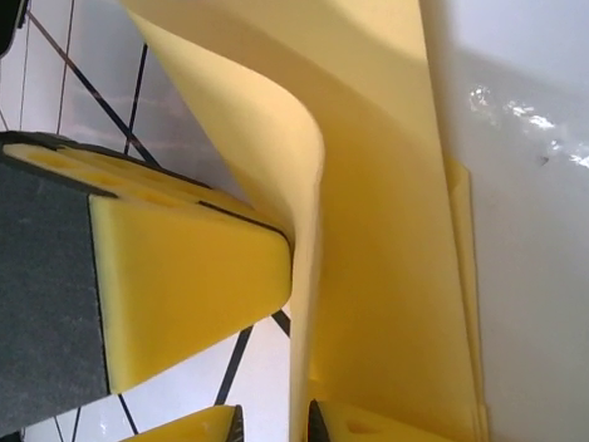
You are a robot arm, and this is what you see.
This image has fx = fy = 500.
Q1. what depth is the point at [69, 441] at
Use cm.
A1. Approximately 26.9 cm.

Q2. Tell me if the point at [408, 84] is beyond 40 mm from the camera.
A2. Yes.

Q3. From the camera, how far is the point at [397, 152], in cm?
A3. Approximately 9.0 cm.

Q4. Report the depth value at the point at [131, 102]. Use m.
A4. Approximately 0.187 m.

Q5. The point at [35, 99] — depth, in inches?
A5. Approximately 12.3 in.

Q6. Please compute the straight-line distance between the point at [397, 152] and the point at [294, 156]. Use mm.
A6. Approximately 24 mm.

